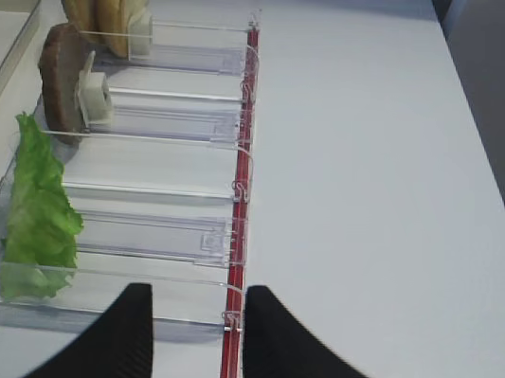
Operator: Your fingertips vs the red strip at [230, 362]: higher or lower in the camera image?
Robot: Higher
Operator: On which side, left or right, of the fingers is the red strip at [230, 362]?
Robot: Right
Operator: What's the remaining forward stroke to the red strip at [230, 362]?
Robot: Approx. 0.126 m
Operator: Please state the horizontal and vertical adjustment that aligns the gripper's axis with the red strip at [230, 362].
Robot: Right: 0.017 m / down: 0.121 m
